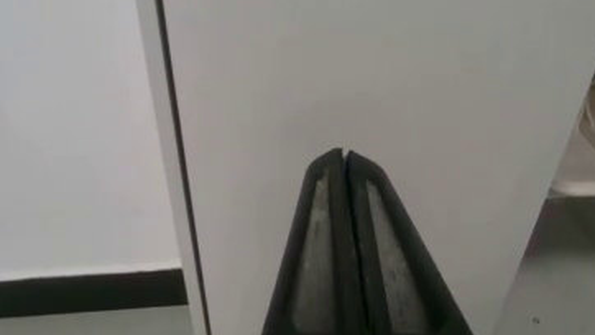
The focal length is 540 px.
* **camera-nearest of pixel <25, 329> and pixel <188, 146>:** Pixel <188, 146>
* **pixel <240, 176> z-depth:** 281mm
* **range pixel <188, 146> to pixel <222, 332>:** 151mm
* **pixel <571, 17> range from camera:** 257mm
